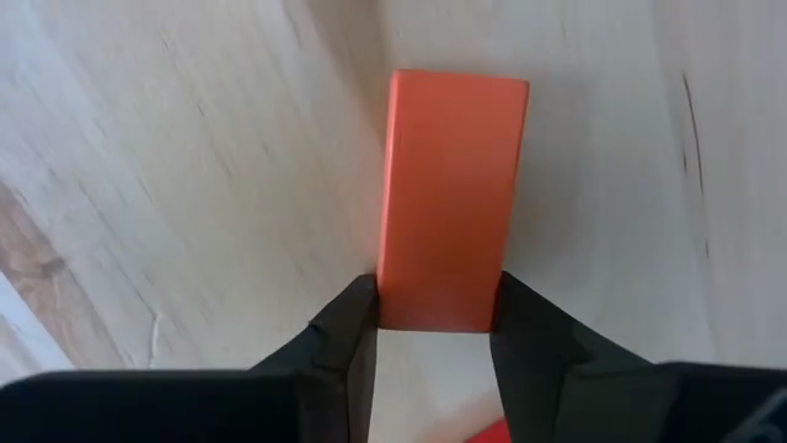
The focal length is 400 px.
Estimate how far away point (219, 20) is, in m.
0.088
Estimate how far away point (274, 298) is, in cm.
10.6
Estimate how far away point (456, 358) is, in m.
0.115
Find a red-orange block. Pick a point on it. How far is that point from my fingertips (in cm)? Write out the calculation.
Where the fingertips would meet: at (433, 294), depth: about 11.0 cm
Red-orange block: at (455, 111), depth: about 8.4 cm
Ahead = object depth - fingertip depth = 8.4 - 11.0 = -2.6 cm
Right of the fingertips: about 0.2 cm
Down from the fingertips: about -4.3 cm
Straight-line distance = sqrt(ahead^2 + right^2 + down^2) = sqrt((-2.6)^2 + 0.2^2 + (-4.3)^2) = 5.0 cm
